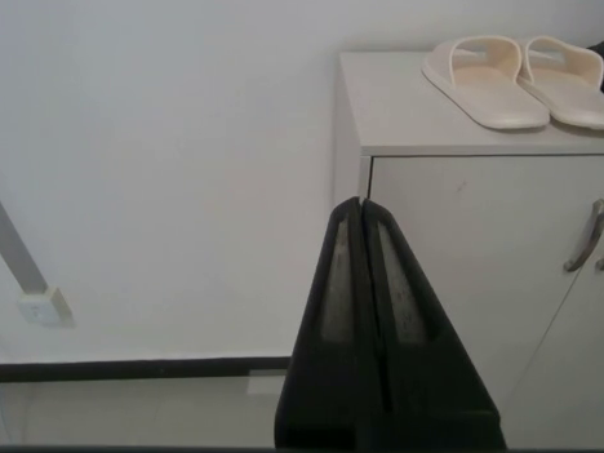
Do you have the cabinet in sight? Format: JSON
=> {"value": true}
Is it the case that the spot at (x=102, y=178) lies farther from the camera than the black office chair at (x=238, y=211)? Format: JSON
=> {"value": null}
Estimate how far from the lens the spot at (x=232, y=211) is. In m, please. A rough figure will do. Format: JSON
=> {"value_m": 0.60}
